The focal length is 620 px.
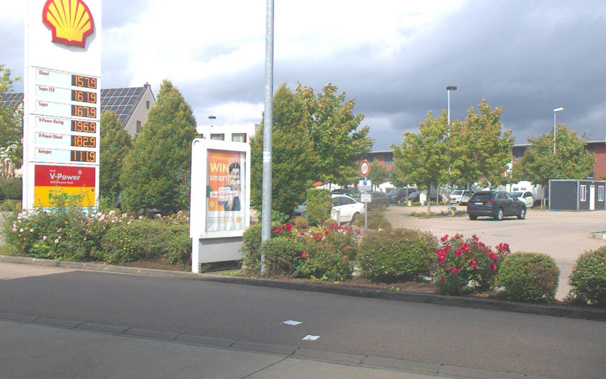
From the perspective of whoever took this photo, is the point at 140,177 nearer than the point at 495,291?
No

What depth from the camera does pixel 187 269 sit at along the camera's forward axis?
13.5 meters

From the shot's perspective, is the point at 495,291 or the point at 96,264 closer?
the point at 495,291

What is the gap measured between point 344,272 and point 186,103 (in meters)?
25.0

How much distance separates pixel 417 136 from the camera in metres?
38.6

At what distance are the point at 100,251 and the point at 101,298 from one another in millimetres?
4713

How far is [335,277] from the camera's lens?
35.2 ft

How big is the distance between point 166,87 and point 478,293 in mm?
27381

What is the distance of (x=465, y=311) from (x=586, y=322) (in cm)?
154

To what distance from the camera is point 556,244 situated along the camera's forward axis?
20.5 m

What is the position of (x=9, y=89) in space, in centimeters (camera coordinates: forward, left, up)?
(6083, 2846, 927)

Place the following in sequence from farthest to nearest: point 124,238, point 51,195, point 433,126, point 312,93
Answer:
point 433,126, point 312,93, point 51,195, point 124,238

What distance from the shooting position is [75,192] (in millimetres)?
17586

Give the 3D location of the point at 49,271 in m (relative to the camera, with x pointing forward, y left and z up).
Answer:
(13.20, 5.35, -1.64)

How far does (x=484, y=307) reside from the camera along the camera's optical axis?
349 inches

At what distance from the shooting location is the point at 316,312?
8476mm

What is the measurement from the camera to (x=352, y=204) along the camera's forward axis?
30.3 metres

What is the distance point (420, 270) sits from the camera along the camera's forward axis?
34.5 feet

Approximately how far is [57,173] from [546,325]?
13773 mm

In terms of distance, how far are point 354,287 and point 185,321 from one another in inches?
128

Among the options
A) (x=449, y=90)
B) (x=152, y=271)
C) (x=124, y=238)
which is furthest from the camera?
(x=449, y=90)

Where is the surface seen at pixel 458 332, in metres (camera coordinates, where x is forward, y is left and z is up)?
(7.02, -1.76, -1.54)
